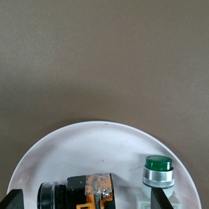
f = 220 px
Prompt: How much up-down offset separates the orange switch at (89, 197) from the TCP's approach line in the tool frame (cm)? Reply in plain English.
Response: Shift 1.3 cm down to line up.

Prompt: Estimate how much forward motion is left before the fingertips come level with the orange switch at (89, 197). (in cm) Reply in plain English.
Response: The orange switch at (89, 197): 2.0 cm.

